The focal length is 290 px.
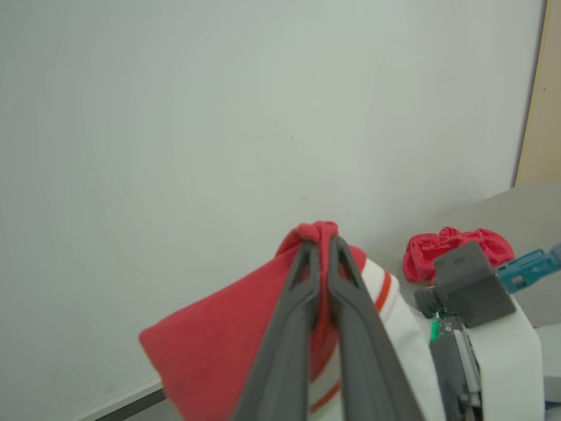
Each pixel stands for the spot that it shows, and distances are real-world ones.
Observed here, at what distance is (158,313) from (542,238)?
2.949 ft

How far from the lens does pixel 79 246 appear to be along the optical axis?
1.931 ft

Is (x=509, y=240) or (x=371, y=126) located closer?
(x=509, y=240)

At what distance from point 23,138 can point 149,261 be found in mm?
307

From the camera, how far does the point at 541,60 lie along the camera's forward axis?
108.1 centimetres

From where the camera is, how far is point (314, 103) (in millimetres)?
748

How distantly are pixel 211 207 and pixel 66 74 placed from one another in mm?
346

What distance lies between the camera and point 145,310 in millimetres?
675

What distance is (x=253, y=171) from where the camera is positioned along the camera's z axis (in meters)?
0.716

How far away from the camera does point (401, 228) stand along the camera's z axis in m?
1.041

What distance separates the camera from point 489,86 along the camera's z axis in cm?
108.0

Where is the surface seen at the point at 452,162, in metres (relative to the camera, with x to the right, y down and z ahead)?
(0.702, -0.197, 1.089)

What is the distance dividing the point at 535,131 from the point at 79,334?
1.817 m

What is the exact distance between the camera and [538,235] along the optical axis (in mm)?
565

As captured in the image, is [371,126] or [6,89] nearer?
[6,89]

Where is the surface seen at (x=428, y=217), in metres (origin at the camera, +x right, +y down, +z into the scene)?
(0.607, 0.027, 1.097)

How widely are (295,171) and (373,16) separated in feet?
1.557

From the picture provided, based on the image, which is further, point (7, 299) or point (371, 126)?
point (371, 126)

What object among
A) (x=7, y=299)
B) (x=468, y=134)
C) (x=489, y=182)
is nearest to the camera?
(x=7, y=299)

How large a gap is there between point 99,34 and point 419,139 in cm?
92.0

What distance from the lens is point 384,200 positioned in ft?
3.153

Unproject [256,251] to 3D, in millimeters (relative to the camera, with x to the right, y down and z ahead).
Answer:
(-62, 110, 775)

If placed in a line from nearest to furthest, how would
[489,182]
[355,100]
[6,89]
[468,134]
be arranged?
[6,89], [355,100], [468,134], [489,182]
